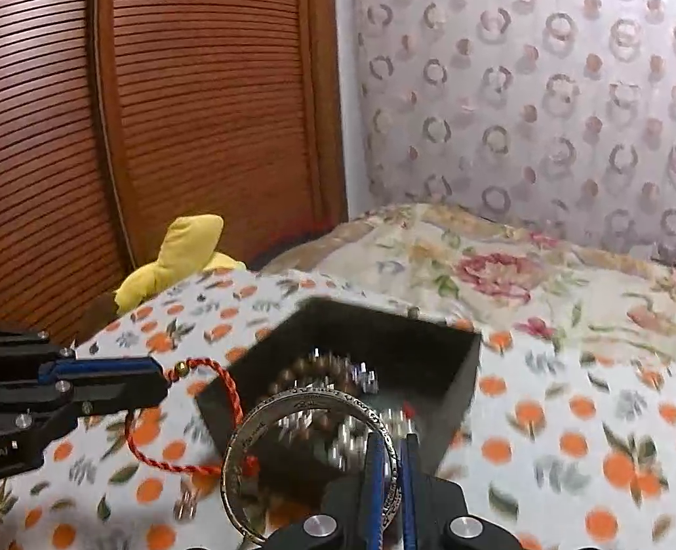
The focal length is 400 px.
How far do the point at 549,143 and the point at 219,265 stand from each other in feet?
5.55

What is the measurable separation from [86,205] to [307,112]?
77.7 centimetres

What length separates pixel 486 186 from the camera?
199.3cm

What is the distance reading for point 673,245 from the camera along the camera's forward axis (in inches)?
58.05

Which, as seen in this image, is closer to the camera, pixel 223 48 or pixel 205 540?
pixel 205 540

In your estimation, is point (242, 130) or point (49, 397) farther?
point (242, 130)

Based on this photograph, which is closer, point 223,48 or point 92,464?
point 92,464

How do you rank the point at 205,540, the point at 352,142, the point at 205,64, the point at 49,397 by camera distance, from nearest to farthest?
the point at 49,397 < the point at 205,540 < the point at 205,64 < the point at 352,142

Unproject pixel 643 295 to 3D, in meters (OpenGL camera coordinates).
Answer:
(0.841, -0.021, -0.891)

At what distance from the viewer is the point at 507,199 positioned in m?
1.94

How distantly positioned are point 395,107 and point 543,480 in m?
2.19

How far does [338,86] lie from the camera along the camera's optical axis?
6.866 feet

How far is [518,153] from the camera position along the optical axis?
1.83 m

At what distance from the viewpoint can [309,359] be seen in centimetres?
29.5

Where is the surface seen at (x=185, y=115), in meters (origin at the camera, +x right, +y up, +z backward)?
(-0.392, 0.417, -0.927)

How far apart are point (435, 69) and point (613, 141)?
37.85 inches

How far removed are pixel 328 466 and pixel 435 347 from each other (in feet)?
0.40

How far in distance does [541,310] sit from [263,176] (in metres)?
0.87

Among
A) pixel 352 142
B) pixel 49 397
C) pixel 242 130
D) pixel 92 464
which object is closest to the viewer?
pixel 49 397

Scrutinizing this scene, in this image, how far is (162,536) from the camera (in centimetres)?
18.5

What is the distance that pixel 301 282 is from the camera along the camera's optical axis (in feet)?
1.51

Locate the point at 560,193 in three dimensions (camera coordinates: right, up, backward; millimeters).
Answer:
(1079, 449, -1773)

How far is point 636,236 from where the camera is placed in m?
1.59
